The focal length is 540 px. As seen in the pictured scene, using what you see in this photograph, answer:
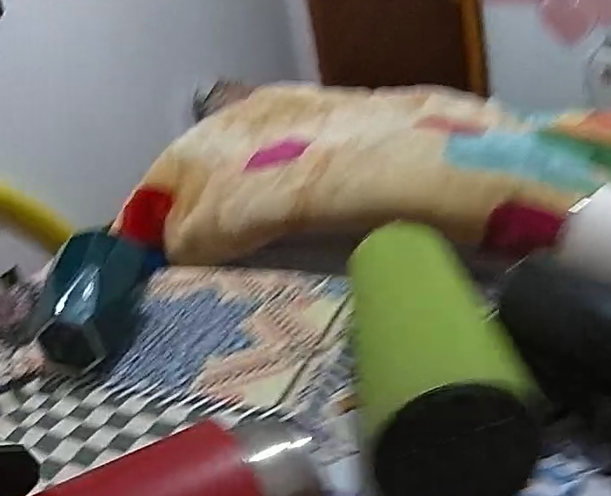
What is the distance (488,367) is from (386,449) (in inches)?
1.69

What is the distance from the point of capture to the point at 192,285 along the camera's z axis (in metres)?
0.419

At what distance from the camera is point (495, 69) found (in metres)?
1.972

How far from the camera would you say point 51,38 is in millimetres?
1401

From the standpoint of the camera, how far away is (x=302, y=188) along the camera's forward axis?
0.601 metres

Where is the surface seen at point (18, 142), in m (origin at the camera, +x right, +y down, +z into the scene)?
(-0.767, -0.330, 1.319)

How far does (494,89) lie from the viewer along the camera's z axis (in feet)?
6.592

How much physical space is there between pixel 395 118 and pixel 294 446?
0.676 m

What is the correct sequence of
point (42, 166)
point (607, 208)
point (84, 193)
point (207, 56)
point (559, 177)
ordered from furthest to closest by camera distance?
point (207, 56), point (84, 193), point (42, 166), point (559, 177), point (607, 208)

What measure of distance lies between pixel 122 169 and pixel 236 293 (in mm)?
1454

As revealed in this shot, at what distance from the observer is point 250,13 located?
7.949 ft

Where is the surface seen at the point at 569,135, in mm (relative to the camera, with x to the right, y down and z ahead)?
(364, -175, 679)

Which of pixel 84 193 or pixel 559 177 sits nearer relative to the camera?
pixel 559 177

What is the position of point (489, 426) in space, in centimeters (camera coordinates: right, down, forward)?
(6.0, 5.4, 15.9)

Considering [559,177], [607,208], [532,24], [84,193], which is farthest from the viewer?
[532,24]

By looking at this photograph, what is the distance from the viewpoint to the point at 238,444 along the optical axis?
0.500 ft

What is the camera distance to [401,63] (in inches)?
105.97

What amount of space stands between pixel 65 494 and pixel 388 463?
104 millimetres

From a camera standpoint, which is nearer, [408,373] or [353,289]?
[408,373]

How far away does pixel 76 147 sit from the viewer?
4.986ft

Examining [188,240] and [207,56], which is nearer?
[188,240]

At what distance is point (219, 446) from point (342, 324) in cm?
18.5

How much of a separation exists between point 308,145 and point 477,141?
0.708 feet
